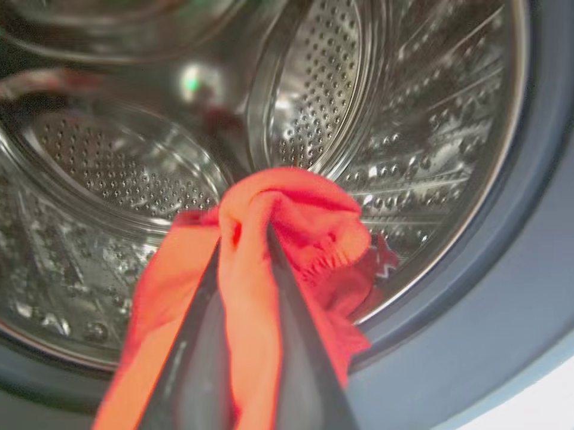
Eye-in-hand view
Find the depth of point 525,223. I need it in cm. 19.6 cm
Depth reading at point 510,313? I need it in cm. 19.2 cm
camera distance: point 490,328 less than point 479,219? yes
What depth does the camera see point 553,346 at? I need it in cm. 17.0 cm
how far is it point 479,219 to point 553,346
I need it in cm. 9.6 cm
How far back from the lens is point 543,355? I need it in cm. 17.2 cm
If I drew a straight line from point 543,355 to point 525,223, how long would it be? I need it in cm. 7.7 cm
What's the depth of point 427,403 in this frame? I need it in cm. 20.2 cm
